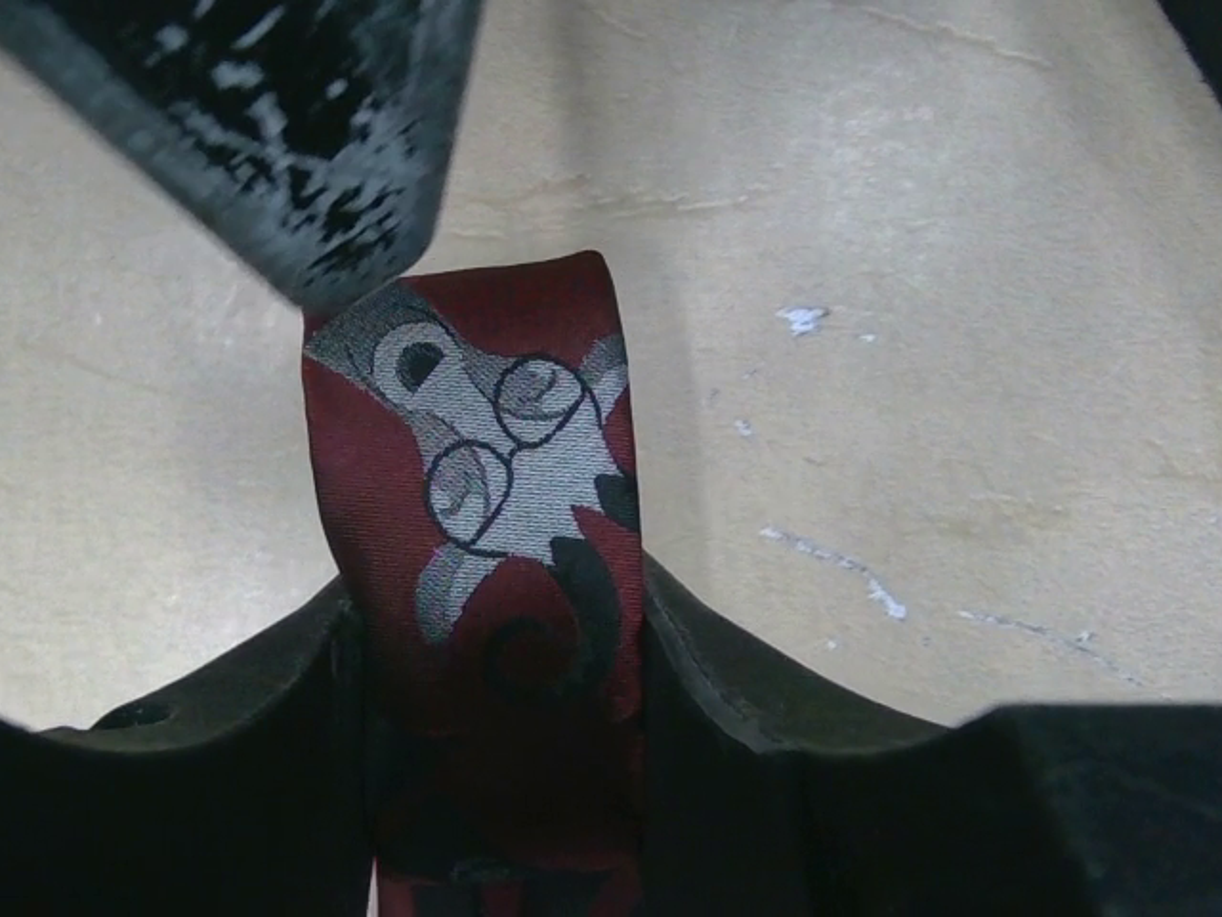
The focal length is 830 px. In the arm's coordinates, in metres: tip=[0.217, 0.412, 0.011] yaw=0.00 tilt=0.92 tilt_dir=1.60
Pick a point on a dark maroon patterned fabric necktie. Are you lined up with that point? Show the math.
Dark maroon patterned fabric necktie: at (464, 371)
Where the gripper would land if lowered vertically: (503, 556)
Error right in the image ≈ -0.004 m
Error up in the image ≈ 0.028 m
Image right, in the arm's axes = (cos(yaw), sin(yaw)) = (cos(0.00), sin(0.00)) = (1.000, 0.000)
Image up, in the arm's axes = (-sin(yaw), cos(yaw)) = (0.000, 1.000)
Move = error right × image right + error up × image up = -0.004 × (1.000, 0.000) + 0.028 × (0.000, 1.000) = (-0.004, 0.028) m
New position = tip + move = (0.217, 0.412) + (-0.004, 0.028) = (0.213, 0.440) m
Distance to move = √((-0.004)² + 0.028²) = 0.028 m
Lined up (within 0.02 m)? 0.028 ≥ 0.02, so no
